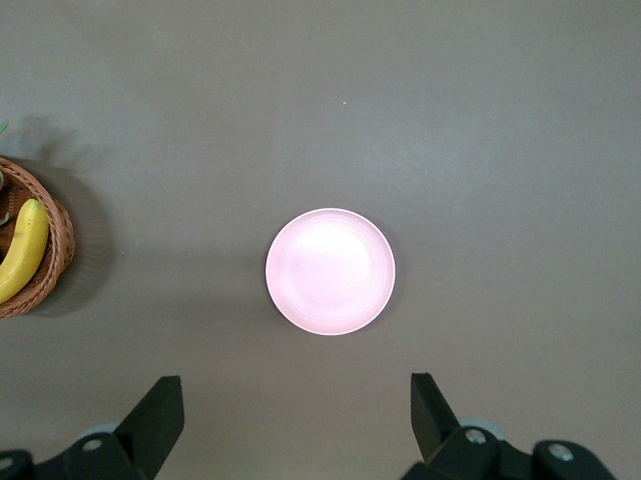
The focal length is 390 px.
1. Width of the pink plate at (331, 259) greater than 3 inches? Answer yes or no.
Yes.
